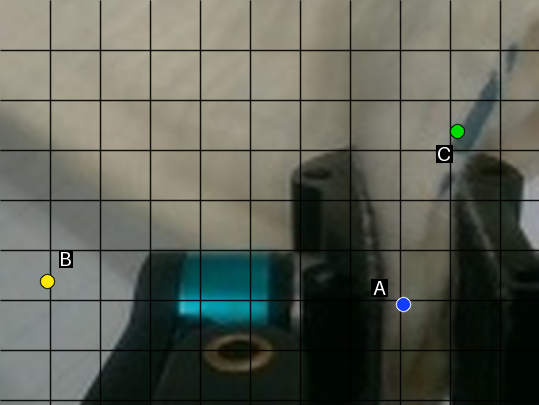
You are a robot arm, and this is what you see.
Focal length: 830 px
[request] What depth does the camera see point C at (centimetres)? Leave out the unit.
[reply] 8.8
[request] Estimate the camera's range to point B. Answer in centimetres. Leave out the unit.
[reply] 24.3
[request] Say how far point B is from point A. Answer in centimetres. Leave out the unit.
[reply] 17.3
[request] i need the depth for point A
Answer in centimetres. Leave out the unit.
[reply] 8.9
